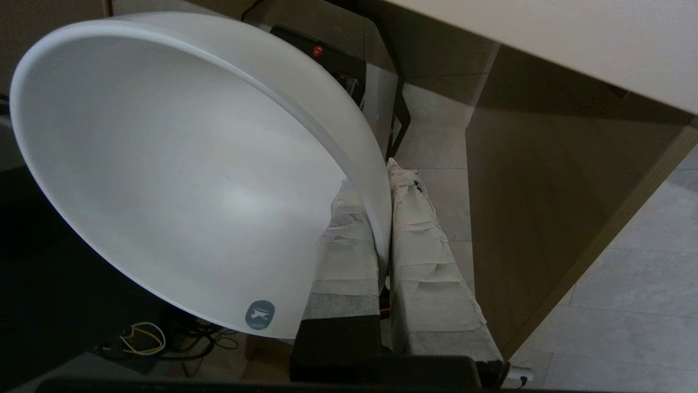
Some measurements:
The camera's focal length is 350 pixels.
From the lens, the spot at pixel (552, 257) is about 15 inches away.
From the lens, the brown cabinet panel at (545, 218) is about 17 inches away.
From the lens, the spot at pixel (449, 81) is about 43 inches away.
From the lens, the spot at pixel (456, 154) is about 47 inches away.
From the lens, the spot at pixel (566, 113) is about 17 inches away.
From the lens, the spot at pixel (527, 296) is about 16 inches away.
